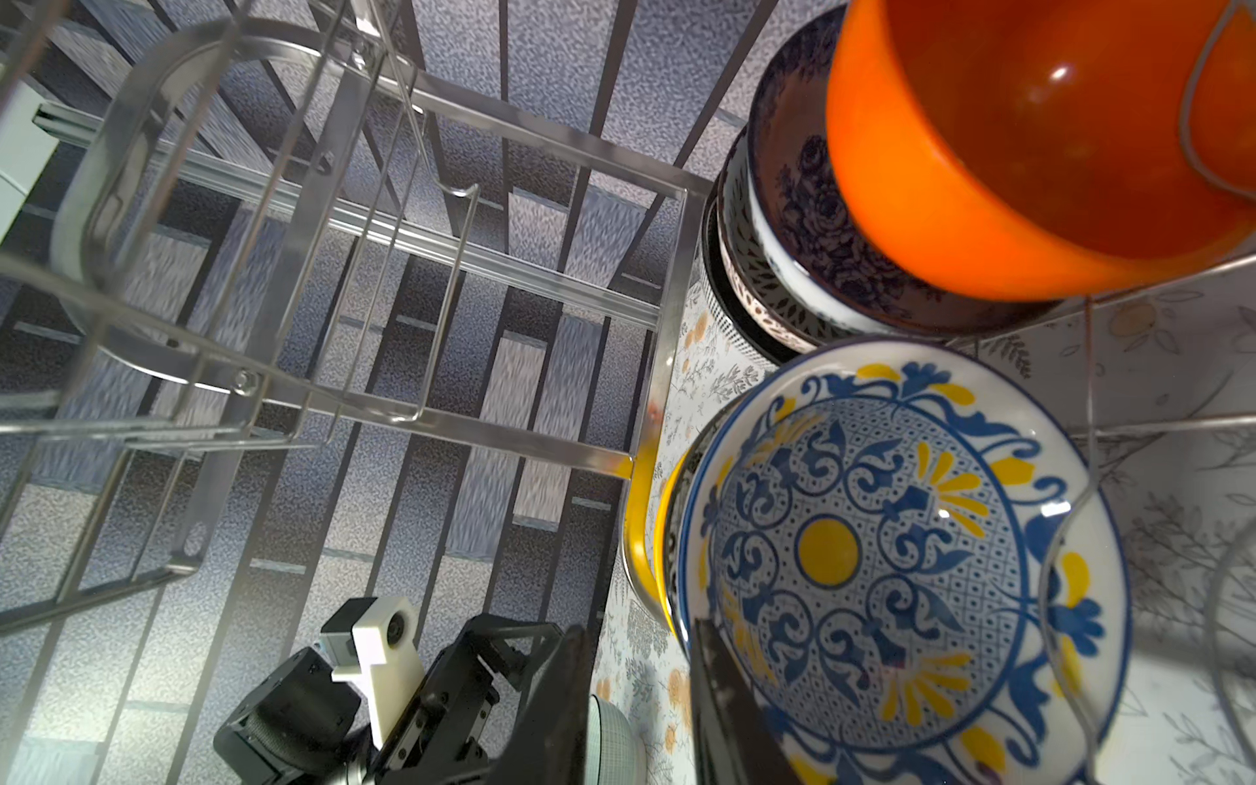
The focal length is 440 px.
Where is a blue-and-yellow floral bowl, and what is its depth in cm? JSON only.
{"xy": [887, 481], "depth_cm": 16.1}
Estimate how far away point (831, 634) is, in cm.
15.5
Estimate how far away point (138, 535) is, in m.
0.605
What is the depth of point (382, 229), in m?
0.732
